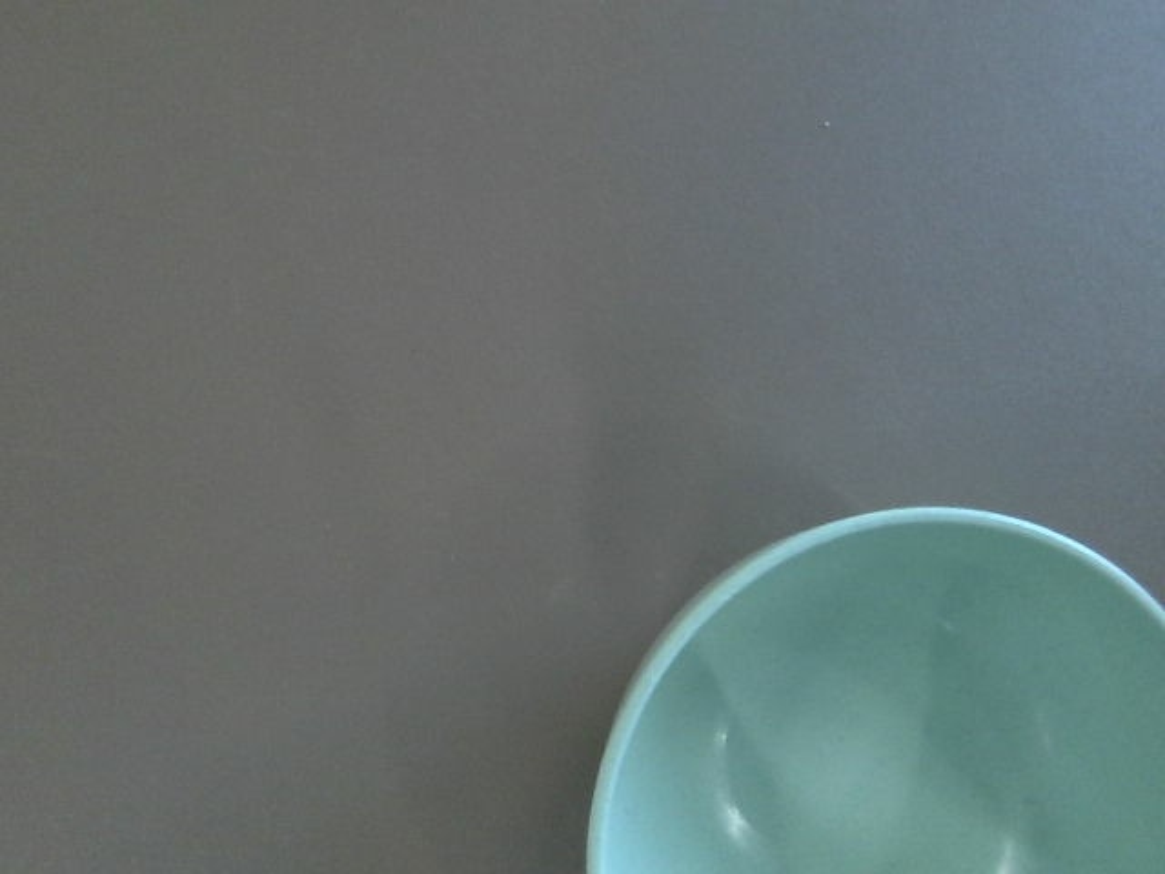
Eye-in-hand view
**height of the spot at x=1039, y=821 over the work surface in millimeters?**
16 mm.

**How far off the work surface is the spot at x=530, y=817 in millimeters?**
0 mm.

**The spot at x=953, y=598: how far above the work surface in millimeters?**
15 mm.

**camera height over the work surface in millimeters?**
220 mm.

